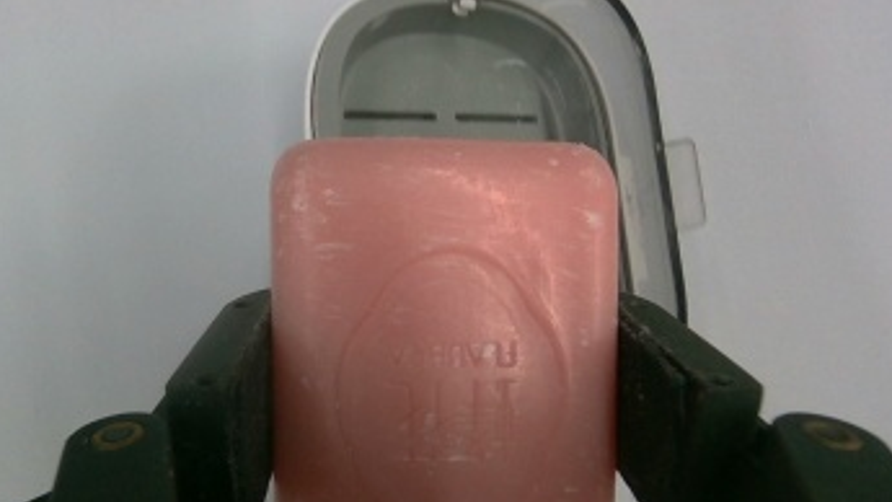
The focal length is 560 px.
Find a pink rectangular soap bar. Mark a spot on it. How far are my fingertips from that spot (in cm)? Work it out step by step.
Where the fingertips would meet: pixel (436, 337), depth: about 11.2 cm
Pink rectangular soap bar: pixel (443, 236), depth: about 7.9 cm
Forward = object depth - fingertip depth = 7.9 - 11.2 = -3.3 cm
Right of the fingertips: about -0.2 cm
Down from the fingertips: about -1.6 cm
Straight-line distance = sqrt(forward^2 + right^2 + down^2) = sqrt((-3.3)^2 + (-0.2)^2 + (-1.6)^2) = 3.7 cm
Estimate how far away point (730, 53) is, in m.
0.196
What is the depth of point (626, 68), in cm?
18.7
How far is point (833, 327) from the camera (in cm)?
18.8
